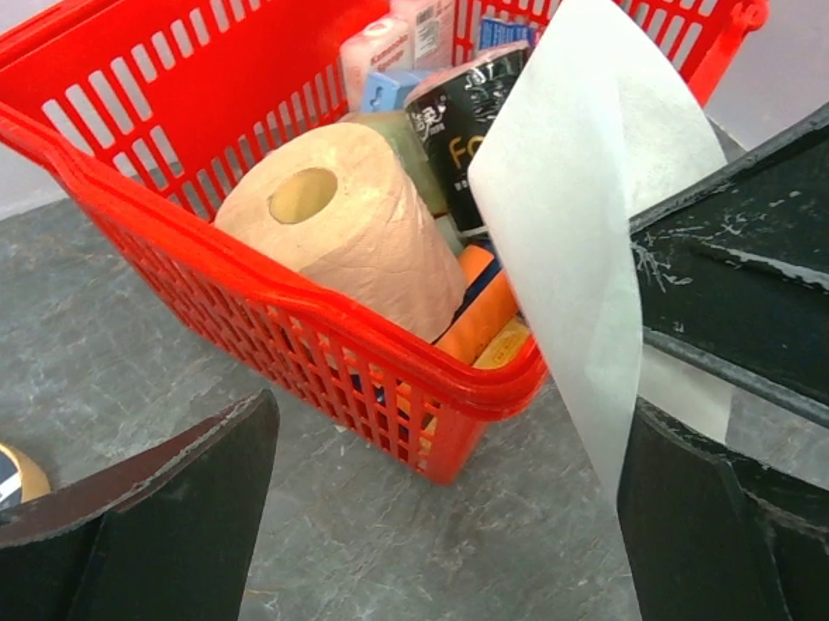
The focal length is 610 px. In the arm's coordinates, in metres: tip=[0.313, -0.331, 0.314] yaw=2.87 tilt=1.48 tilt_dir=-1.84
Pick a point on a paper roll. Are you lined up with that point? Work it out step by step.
Paper roll: at (324, 207)
Going straight down, the gripper lands at: (419, 616)
Error right in the picture ≈ -0.060 m
Error up in the picture ≈ 0.173 m
Picture right, in the arm's axes = (cos(yaw), sin(yaw)) = (cos(2.87), sin(2.87)) = (-0.963, 0.268)
Picture up, in the arm's axes = (-sin(yaw), cos(yaw)) = (-0.268, -0.963)
Move = error right × picture right + error up × picture up = -0.060 × (-0.963, 0.268) + 0.173 × (-0.268, -0.963) = (0.011, -0.183) m
Target = tip + move = (0.313, -0.331) + (0.011, -0.183) = (0.324, -0.514) m
Length of the move = √(0.011² + (-0.183)²) = 0.183 m
Lined up (within 0.02 m)? 0.183 ≥ 0.02, so no
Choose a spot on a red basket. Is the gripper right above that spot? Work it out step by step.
Red basket: at (145, 88)
Going straight down, the gripper lands at: (419, 616)
Error right in the picture ≈ -0.178 m
Error up in the picture ≈ 0.264 m
Picture right, in the arm's axes = (cos(yaw), sin(yaw)) = (cos(2.87), sin(2.87)) = (-0.963, 0.268)
Picture up, in the arm's axes = (-sin(yaw), cos(yaw)) = (-0.268, -0.963)
Move = error right × picture right + error up × picture up = -0.178 × (-0.963, 0.268) + 0.264 × (-0.268, -0.963) = (0.101, -0.302) m
Target = tip + move = (0.313, -0.331) + (0.101, -0.302) = (0.414, -0.633) m
Length of the move = √(0.101² + (-0.302)²) = 0.318 m
Lined up (within 0.02 m)? 0.318 ≥ 0.02, so no
